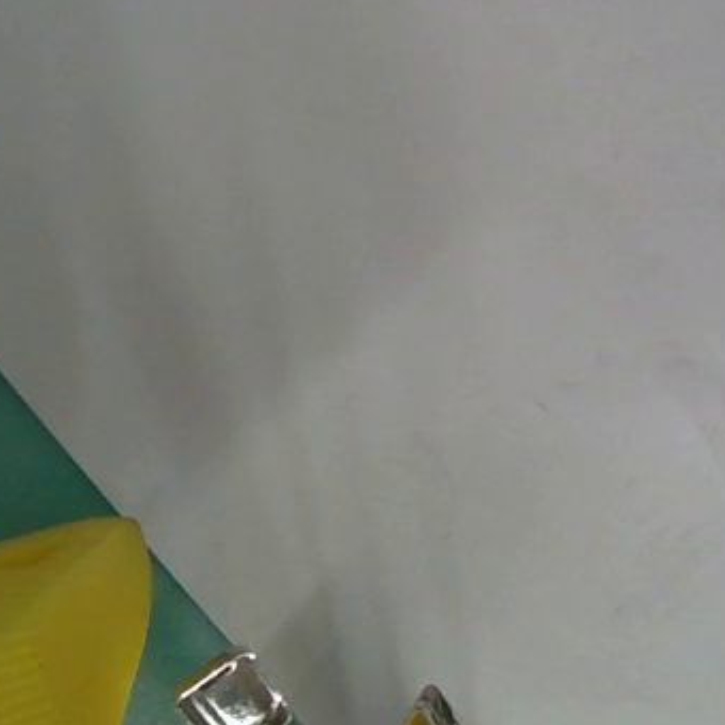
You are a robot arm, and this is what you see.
required lateral move for the clip seen at (246, 709):
left
Up or down in image to aim the jaws at the clip seen at (246, 709):
down
